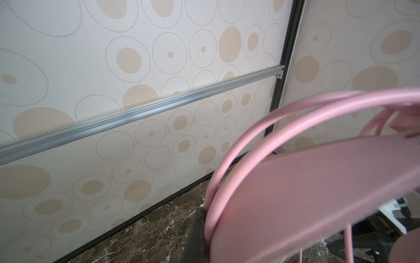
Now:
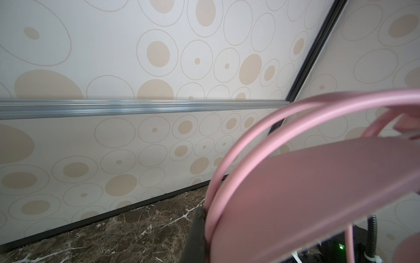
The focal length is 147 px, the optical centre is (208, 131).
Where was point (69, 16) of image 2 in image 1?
[35, 52]
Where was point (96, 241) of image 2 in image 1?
[127, 244]
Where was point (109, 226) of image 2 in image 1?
[136, 228]
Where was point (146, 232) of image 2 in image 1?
[169, 227]
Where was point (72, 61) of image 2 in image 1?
[52, 92]
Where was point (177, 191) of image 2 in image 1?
[192, 184]
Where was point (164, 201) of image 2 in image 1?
[181, 196]
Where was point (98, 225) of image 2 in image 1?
[127, 229]
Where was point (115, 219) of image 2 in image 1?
[140, 221]
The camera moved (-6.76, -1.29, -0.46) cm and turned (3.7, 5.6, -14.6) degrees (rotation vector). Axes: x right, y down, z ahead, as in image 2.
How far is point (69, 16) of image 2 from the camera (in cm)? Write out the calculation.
In image 1: (35, 52)
Lens distortion: small, but non-square pixels can throw off triangulation
Depth by eye ≈ 27.7 cm
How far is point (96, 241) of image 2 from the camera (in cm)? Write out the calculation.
In image 1: (127, 244)
Lens distortion: small, but non-square pixels can throw off triangulation
Depth by eye ≈ 48.4 cm
